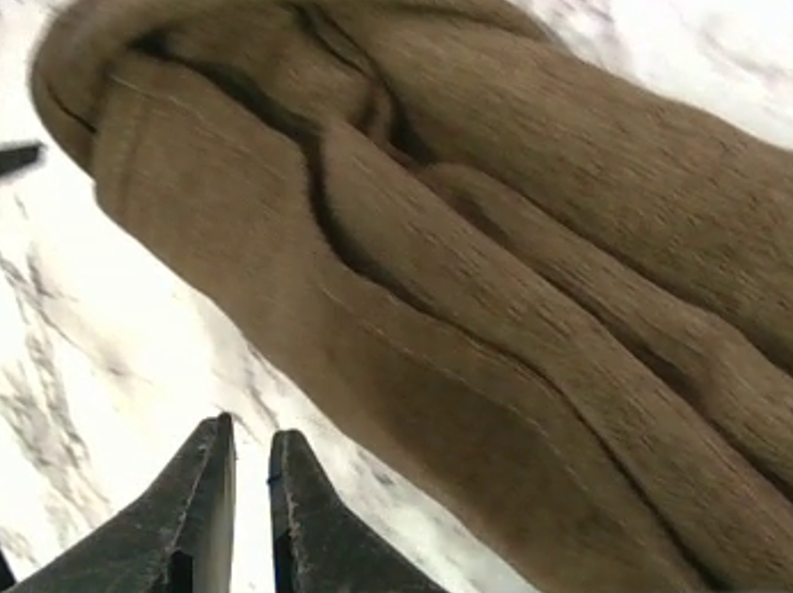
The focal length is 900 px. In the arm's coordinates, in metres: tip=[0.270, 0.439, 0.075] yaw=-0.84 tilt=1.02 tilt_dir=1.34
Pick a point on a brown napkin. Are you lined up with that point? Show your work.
Brown napkin: at (679, 358)
Spot straight below the gripper: (368, 421)
Offset right in the picture: about 0.055 m
Offset up in the picture: about 0.015 m
Picture right, in the arm's axes = (cos(yaw), sin(yaw)) = (cos(-0.84), sin(-0.84)) = (0.667, -0.745)
Picture up, in the arm's axes = (-sin(yaw), cos(yaw)) = (0.745, 0.667)
Move = offset right * picture right + offset up * picture up = 0.055 * (0.667, -0.745) + 0.015 * (0.745, 0.667) = (0.048, -0.031) m
Target = tip + move = (0.270, 0.439) + (0.048, -0.031) = (0.318, 0.408) m
Length of the move = sqrt(0.048^2 + (-0.031)^2) = 0.057 m
Lined up (within 0.02 m)? 0.057 >= 0.02, so no
